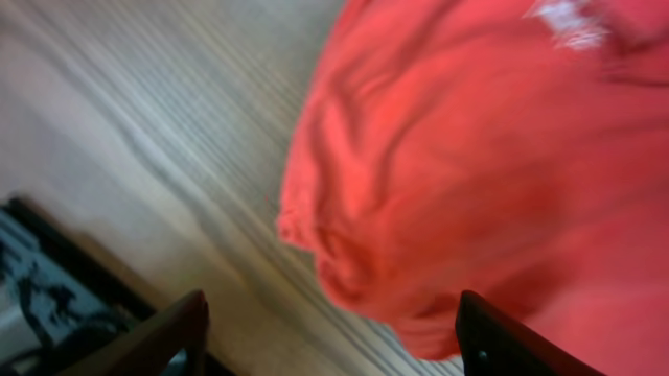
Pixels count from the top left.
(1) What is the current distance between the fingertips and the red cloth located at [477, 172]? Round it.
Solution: Measured at the fingertips, my distance to the red cloth located at [477, 172] is 0.16m.
